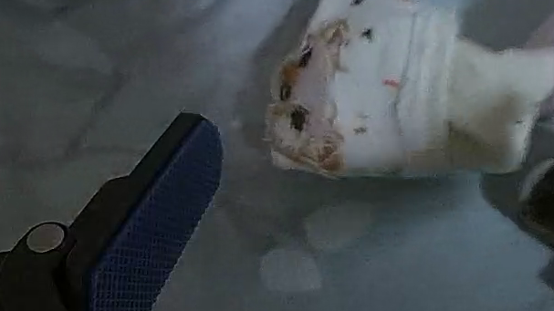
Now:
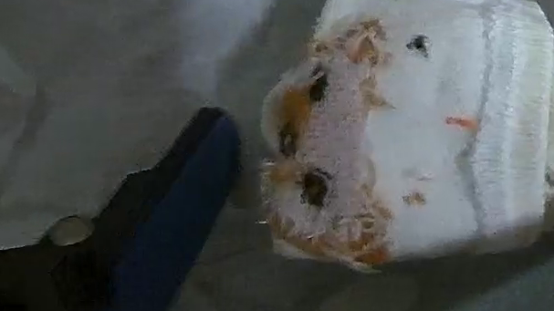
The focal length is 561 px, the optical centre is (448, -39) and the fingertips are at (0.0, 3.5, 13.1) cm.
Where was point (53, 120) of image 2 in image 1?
[125, 90]
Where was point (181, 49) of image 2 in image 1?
[219, 42]
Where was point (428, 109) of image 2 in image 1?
[372, 74]
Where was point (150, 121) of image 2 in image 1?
[193, 93]
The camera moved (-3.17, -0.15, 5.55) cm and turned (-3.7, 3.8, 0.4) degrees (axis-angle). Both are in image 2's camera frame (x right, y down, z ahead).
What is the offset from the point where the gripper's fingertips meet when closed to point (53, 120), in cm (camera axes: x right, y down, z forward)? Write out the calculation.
Same point in image 1: (125, 90)
Lens distortion: too large to triangulate
Depth by eye ≈ 11.4 cm
Right of the camera ≈ -10.2 cm
Down from the camera ≈ 4.1 cm
From the fingertips = (right, down, depth) - fingertips = (-10.2, 4.1, 11.4) - (0.0, 3.5, 13.1) = (-10.2, 0.6, -1.7) cm
Between the fingers? no
